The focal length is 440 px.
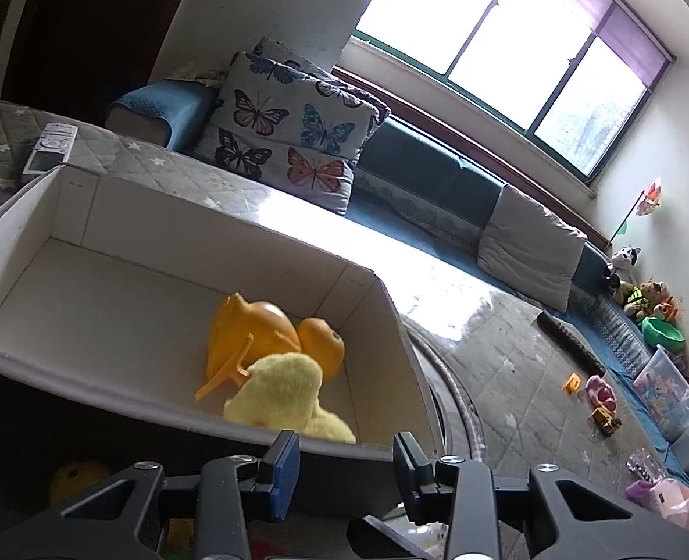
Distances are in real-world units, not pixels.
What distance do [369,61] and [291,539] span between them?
2553 mm

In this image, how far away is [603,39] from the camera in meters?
2.265

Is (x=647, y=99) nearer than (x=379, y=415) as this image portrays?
No

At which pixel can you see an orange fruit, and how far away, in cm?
[324,344], 28.9 cm

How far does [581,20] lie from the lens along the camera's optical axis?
2.230 meters

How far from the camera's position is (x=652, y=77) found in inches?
92.88

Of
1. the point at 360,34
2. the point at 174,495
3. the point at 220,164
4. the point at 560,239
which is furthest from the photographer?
the point at 360,34

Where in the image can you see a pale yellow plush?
(286, 386)

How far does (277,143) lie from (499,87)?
1772mm

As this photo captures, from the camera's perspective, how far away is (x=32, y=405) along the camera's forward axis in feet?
0.461

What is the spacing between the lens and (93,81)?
178.9 centimetres

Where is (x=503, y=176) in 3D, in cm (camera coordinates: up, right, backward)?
(60.6, 89.4, -229.8)

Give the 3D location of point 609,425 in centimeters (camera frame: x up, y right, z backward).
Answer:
(-19.0, 36.8, -49.2)

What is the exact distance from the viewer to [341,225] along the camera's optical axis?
1.990 ft

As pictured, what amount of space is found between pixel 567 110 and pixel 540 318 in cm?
258.5

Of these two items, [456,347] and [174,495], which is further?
[456,347]

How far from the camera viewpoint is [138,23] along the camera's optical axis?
1.693 m

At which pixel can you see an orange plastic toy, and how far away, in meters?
(252,328), 0.260 meters

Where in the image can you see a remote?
[52, 152]

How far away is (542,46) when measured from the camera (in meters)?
2.370

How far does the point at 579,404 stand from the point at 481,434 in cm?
26.4
